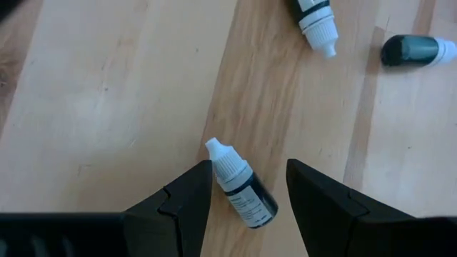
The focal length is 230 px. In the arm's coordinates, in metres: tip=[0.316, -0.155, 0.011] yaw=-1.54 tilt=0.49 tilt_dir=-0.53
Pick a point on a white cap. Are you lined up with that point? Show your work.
White cap: at (229, 163)
Where the gripper would land: (251, 171)
Error right in the image ≈ -0.010 m
Error up in the image ≈ 0.004 m
Image right, in the arm's axes = (cos(yaw), sin(yaw)) = (cos(-1.54), sin(-1.54)) = (0.031, -1.000)
Image up, in the arm's axes = (-sin(yaw), cos(yaw)) = (1.000, 0.031)
Move = error right × image right + error up × image up = -0.010 × (0.031, -1.000) + 0.004 × (1.000, 0.031) = (0.004, 0.010) m
Goal = tip + move = (0.316, -0.155) + (0.004, 0.010) = (0.320, -0.145) m
Length of the move = √(0.004² + 0.010²) = 0.011 m
Lined up (within 0.02 m)? 0.011 < 0.02, so yes
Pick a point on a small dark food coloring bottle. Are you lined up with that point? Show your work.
Small dark food coloring bottle: at (253, 202)
Where the gripper would land: (251, 171)
Error right in the image ≈ 0.001 m
Error up in the image ≈ -0.014 m
Image right, in the arm's axes = (cos(yaw), sin(yaw)) = (cos(-1.54), sin(-1.54)) = (0.031, -1.000)
Image up, in the arm's axes = (-sin(yaw), cos(yaw)) = (1.000, 0.031)
Move = error right × image right + error up × image up = 0.001 × (0.031, -1.000) + (-0.014) × (1.000, 0.031) = (-0.014, -0.001) m
Goal = tip + move = (0.316, -0.155) + (-0.014, -0.001) = (0.302, -0.156) m
Length of the move = √((-0.014)² + (-0.001)²) = 0.014 m
Lined up (within 0.02 m)? 0.014 < 0.02, so yes
